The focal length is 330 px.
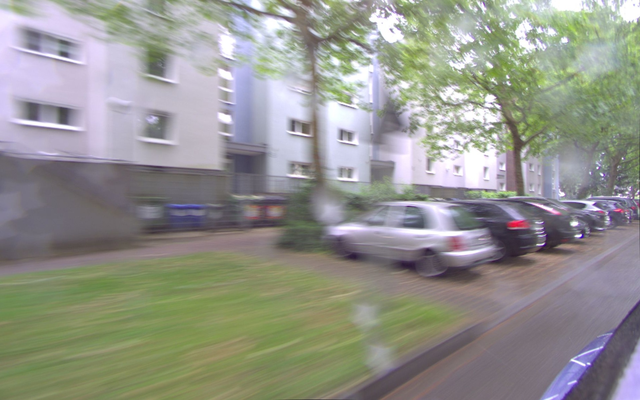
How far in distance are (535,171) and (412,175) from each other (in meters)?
29.8

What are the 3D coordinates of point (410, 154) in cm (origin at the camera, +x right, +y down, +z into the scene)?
(803, -338, 2800)

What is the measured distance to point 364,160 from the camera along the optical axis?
26004mm

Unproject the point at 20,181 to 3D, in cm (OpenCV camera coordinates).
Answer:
(-687, -33, 769)

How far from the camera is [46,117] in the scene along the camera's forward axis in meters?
13.5

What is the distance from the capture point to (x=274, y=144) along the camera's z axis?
20.5m

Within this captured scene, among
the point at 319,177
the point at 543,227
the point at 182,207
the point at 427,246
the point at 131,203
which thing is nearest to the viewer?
the point at 427,246

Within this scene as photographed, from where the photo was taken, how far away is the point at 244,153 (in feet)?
69.1

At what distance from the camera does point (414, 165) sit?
28.0 meters

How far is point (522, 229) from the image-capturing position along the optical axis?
7288 mm

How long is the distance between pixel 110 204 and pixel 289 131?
12741 mm

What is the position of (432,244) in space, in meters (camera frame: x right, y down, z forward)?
(2.18, 0.86, 6.15)

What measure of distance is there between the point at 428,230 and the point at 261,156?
16058mm

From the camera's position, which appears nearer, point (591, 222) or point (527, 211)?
point (527, 211)

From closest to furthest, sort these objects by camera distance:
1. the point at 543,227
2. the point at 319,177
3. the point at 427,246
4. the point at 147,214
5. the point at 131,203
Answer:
1. the point at 427,246
2. the point at 543,227
3. the point at 319,177
4. the point at 131,203
5. the point at 147,214

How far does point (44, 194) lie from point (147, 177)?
201 inches

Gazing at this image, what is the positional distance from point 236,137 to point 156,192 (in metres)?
10.7

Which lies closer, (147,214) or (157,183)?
(147,214)

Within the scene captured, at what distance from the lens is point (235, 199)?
14.7 m

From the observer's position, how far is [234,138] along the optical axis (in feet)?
69.0

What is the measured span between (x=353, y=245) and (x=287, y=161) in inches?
557

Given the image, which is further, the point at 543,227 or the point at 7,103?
the point at 7,103

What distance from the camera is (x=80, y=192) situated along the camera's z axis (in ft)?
27.6
